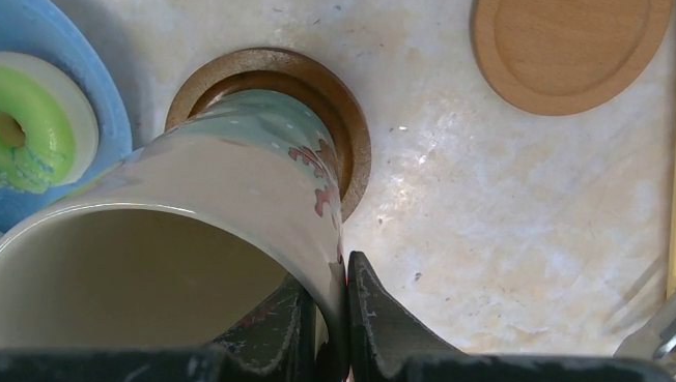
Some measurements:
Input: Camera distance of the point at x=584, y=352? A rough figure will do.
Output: 29 centimeters
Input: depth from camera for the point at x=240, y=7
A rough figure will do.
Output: 22 centimeters
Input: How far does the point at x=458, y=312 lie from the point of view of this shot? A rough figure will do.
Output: 28 centimeters
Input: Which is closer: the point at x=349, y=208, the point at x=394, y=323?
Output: The point at x=394, y=323
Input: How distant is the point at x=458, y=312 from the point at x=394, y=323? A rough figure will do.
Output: 21 centimeters
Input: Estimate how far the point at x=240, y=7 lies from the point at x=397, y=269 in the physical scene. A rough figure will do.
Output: 17 centimeters
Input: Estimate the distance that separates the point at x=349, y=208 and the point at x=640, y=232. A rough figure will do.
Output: 17 centimeters
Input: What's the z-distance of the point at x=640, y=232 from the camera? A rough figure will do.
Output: 25 centimeters
